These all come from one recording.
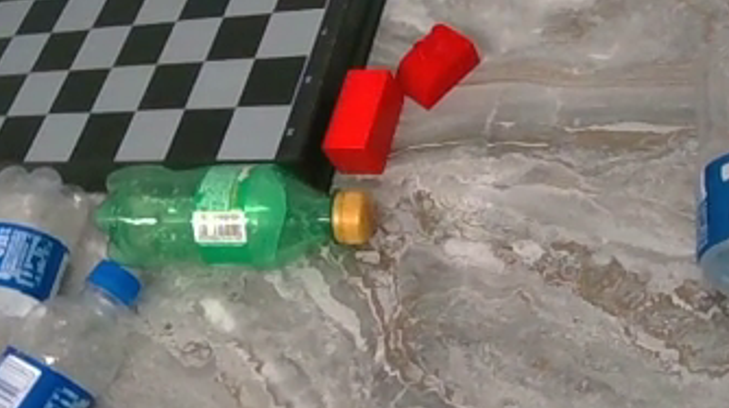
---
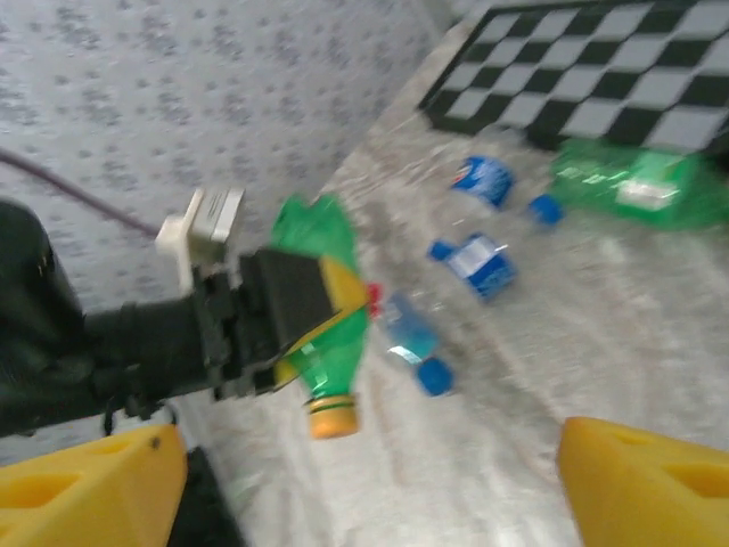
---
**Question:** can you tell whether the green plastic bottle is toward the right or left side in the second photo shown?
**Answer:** Right

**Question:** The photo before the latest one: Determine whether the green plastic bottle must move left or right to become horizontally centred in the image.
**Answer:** Right

